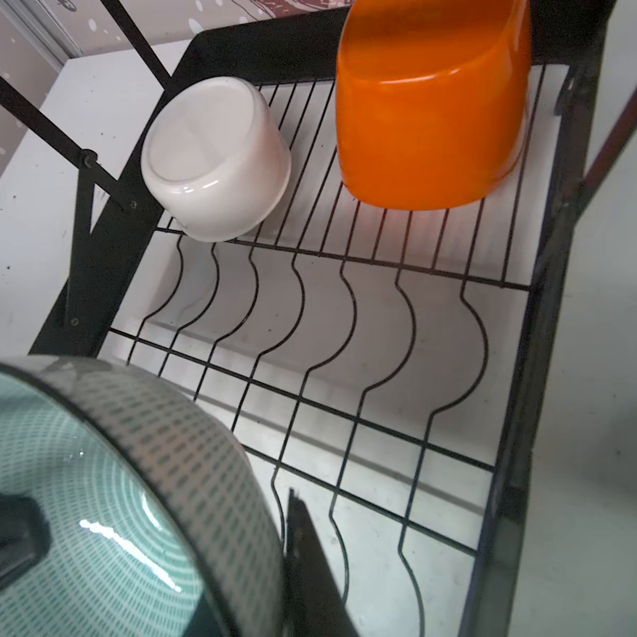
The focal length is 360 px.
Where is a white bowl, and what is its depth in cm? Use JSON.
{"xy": [216, 153], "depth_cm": 23.7}
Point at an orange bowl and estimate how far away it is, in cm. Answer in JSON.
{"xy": [432, 65], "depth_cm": 16.5}
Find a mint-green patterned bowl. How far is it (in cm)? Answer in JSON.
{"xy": [121, 419], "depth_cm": 6.1}
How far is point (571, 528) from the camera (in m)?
0.168
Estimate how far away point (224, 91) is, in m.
0.254
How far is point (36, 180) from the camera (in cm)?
47.1
